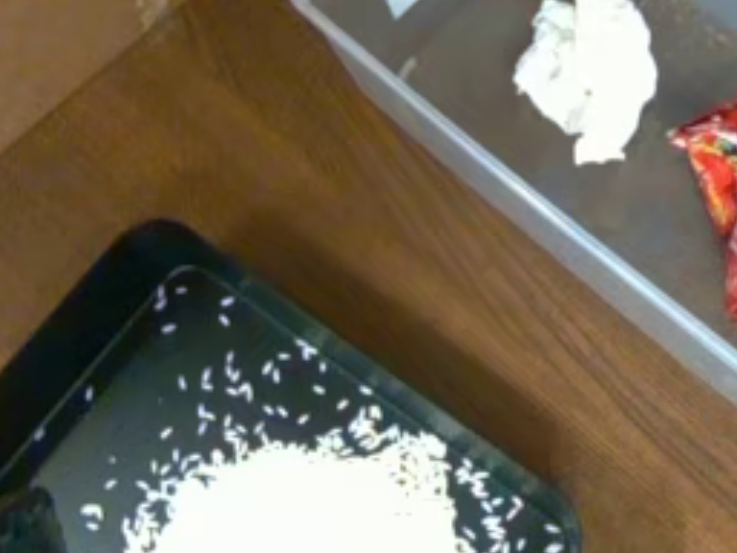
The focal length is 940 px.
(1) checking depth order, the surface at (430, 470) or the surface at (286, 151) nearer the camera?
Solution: The surface at (430, 470).
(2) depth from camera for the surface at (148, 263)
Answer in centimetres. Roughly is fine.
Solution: 49 cm.
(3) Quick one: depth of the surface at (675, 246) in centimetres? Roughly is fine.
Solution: 44 cm.
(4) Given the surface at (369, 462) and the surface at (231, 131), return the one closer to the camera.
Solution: The surface at (369, 462).
